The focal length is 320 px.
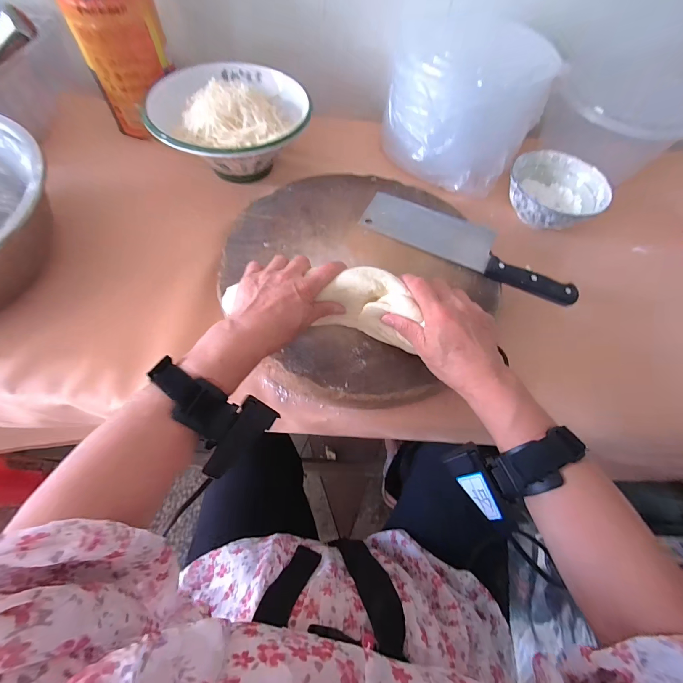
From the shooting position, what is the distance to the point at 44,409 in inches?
14.72

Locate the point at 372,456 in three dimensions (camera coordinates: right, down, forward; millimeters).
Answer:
(101, 371, 1044)

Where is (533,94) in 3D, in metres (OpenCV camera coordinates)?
(0.278, -0.356, 0.468)

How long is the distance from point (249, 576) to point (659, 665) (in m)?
0.311

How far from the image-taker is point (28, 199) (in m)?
0.361

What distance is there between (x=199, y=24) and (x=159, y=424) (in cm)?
72.4

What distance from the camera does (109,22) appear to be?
444 millimetres

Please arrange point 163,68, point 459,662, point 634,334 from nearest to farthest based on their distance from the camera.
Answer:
1. point 459,662
2. point 163,68
3. point 634,334

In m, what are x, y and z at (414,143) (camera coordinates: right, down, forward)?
(0.118, -0.318, 0.520)

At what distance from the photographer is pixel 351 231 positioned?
446 mm

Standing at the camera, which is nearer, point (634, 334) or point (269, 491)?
point (269, 491)

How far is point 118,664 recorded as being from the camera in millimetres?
121

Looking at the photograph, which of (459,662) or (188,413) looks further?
(459,662)

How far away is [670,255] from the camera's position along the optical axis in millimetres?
611

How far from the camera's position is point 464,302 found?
31.9 centimetres

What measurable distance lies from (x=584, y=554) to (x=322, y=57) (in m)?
0.869

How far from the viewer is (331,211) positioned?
46.1 cm

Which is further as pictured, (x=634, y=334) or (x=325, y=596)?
(x=634, y=334)

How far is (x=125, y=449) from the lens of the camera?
22.0 cm

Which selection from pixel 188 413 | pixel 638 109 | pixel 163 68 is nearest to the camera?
pixel 188 413

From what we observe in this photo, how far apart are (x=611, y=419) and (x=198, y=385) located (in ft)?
2.995

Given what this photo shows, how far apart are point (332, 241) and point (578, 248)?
63.4cm

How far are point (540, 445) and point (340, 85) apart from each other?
0.779 m
